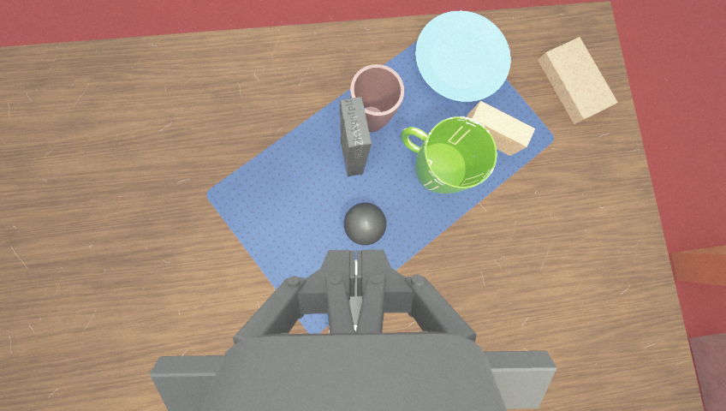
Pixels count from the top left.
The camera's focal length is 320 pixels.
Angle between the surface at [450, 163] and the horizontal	0°
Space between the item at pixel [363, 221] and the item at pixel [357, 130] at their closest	4.4 cm
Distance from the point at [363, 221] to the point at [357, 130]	12.2 cm
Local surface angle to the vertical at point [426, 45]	68°
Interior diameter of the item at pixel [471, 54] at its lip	14.1 cm
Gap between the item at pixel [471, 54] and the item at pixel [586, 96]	5.1 cm
